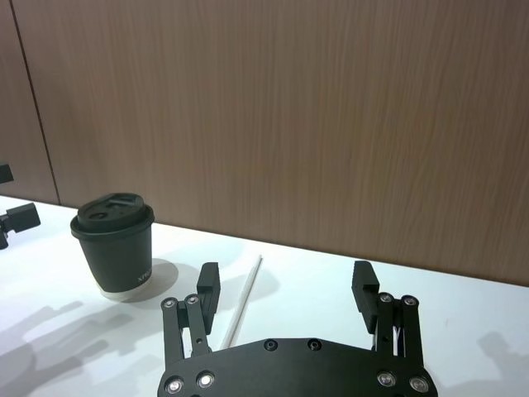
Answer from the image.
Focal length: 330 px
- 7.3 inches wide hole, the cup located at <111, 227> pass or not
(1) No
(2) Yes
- 2
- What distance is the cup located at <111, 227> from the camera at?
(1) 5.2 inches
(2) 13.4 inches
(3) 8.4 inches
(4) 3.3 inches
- 2
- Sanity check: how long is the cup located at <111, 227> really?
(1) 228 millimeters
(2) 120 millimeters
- 2
